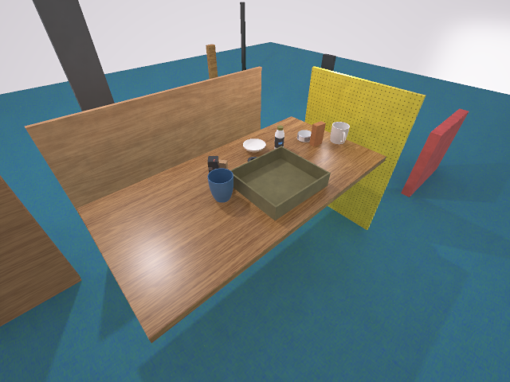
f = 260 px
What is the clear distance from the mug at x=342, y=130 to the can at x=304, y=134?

9.2 cm

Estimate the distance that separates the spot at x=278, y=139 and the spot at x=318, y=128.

20.9 cm

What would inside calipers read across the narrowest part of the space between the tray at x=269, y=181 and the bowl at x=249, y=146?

8.6 cm

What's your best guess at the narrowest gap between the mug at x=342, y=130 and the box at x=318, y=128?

5.2 cm

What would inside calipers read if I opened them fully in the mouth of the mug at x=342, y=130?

8.3 cm

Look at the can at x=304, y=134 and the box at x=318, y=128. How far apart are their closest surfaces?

1.3 cm

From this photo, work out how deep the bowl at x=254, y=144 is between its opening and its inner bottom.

2.7 cm

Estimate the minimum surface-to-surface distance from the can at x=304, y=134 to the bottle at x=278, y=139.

11.4 cm

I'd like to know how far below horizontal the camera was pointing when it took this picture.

40 deg

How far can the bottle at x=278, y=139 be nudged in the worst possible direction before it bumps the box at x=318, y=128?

14.8 cm

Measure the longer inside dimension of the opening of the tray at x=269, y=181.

30.2 cm

